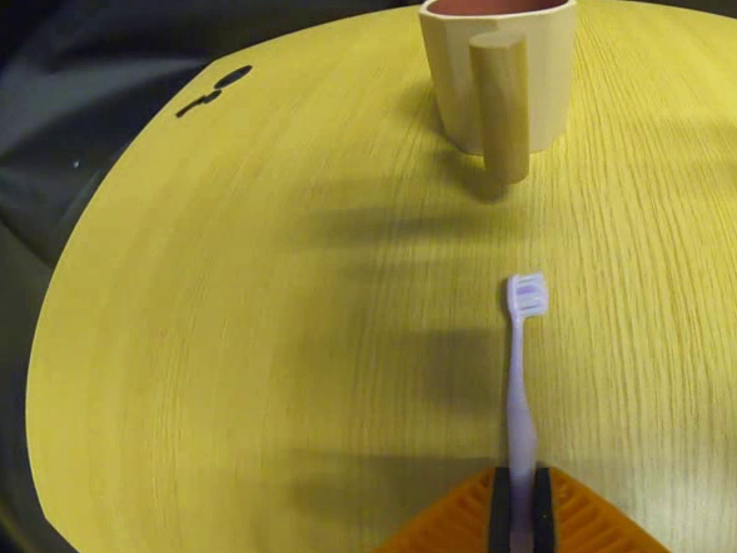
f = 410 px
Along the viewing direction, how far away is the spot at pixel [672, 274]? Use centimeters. Roughly 13.9 centimeters from the viewpoint.
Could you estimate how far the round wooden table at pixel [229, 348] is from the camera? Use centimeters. 20.2 centimeters, roughly.
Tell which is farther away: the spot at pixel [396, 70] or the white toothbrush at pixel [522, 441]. That would be the spot at pixel [396, 70].
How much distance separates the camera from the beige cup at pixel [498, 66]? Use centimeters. Depth: 12.1 centimeters.
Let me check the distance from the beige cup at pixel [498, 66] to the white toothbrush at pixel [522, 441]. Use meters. Around 0.156 meters, point to point.
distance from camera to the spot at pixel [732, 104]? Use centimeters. Roughly 17.8 centimeters from the viewpoint.
